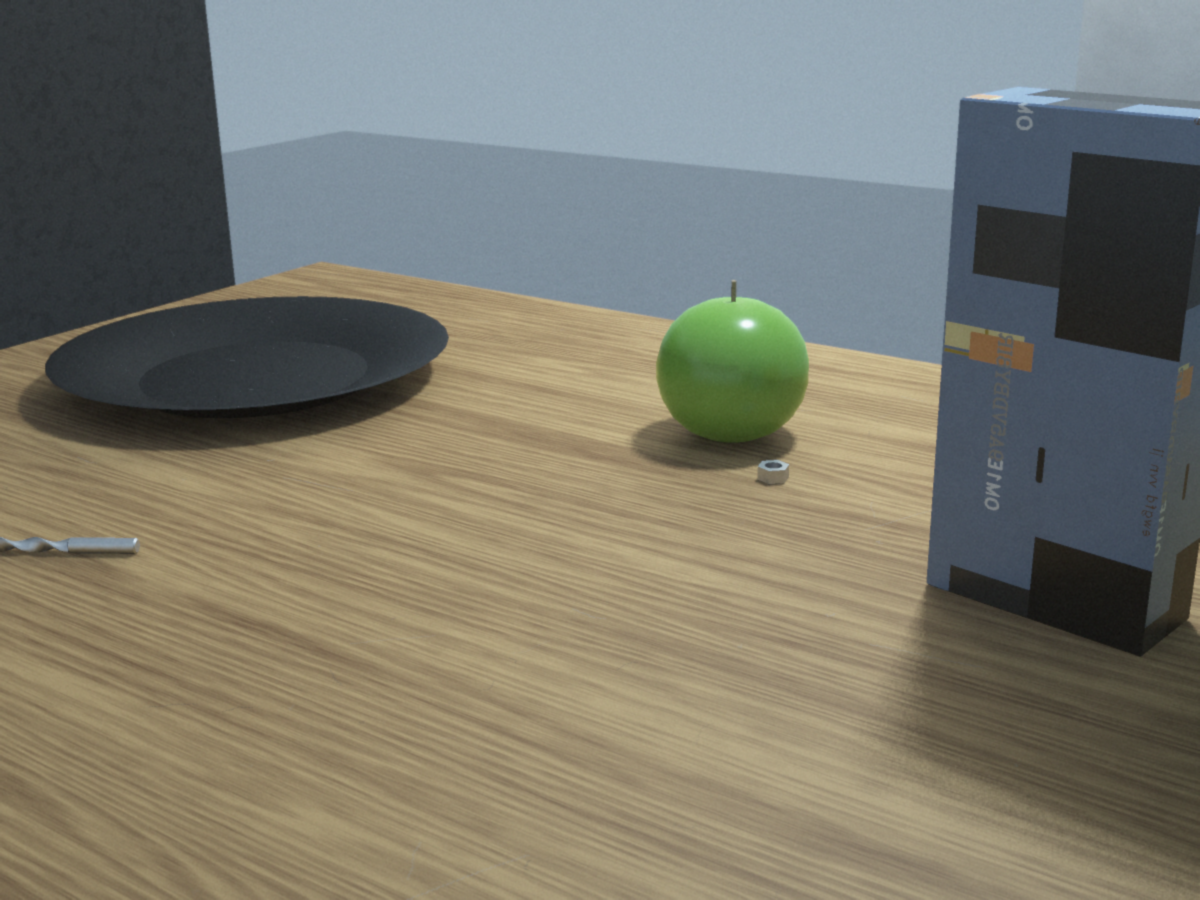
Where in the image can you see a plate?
(247, 355)

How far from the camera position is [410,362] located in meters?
0.803

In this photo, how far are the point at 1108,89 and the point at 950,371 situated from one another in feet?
4.468

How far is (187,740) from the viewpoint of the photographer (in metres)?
0.470

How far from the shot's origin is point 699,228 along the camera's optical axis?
461.7 centimetres

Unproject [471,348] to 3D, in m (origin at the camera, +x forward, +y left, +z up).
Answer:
(0.879, 0.078, 0.061)

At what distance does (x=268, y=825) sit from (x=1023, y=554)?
28.3cm

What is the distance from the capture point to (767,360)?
2.238 ft

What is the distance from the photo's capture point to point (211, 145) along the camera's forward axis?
1138 millimetres

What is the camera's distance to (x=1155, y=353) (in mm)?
477

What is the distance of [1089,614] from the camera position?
1.706 ft

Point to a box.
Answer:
[1072, 364]

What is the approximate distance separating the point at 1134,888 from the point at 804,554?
0.738 feet

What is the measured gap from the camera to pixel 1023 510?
0.528m

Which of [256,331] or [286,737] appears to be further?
[256,331]

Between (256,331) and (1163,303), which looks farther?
(256,331)

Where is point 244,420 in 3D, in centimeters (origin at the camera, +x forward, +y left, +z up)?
(76.2, 18.6, 1.5)

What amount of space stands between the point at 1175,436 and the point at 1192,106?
107mm

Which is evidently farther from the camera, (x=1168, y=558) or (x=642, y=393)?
(x=642, y=393)
